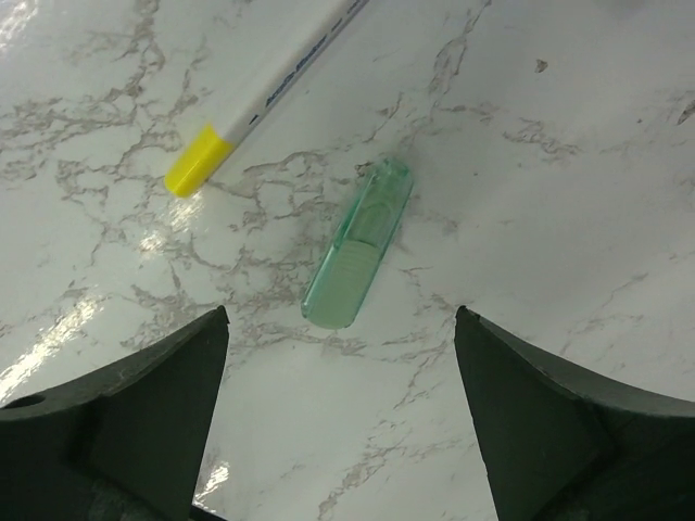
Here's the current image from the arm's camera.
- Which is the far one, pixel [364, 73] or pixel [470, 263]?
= pixel [470, 263]
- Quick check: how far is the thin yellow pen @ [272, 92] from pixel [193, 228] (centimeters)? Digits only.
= 6.8
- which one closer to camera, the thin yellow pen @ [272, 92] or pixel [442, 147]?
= thin yellow pen @ [272, 92]
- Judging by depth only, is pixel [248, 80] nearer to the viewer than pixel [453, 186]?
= Yes.
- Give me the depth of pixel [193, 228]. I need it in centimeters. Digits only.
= 18.5
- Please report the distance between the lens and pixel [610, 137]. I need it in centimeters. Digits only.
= 19.3
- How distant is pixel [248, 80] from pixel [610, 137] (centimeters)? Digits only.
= 16.2
